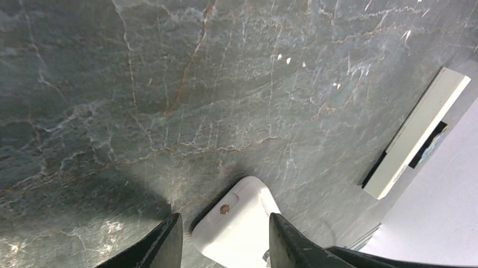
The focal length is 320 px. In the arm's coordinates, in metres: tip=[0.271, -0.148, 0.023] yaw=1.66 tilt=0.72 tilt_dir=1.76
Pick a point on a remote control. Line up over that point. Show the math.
Remote control: pixel (417, 134)
Going straight down, the gripper lands at: (201, 197)
Offset right in the image ≈ 0.267 m
Offset up in the image ≈ -0.091 m, ignoring height (the point only appears above the landing spot because of the viewpoint)
Image right, in the arm's axes = (cos(yaw), sin(yaw)) = (cos(1.66), sin(1.66)) = (-0.089, 0.996)
Image up, in the arm's axes = (-sin(yaw), cos(yaw)) = (-0.996, -0.089)
Move = offset right × image right + offset up × image up = 0.267 × (-0.089, 0.996) + (-0.091) × (-0.996, -0.089) = (0.067, 0.274) m
New position = tip + move = (0.271, -0.148) + (0.067, 0.274) = (0.338, 0.126) m
Distance to move = √(0.067² + 0.274²) = 0.282 m
Lined up before the move (within 0.02 m)? 0.282 ≥ 0.02, so no
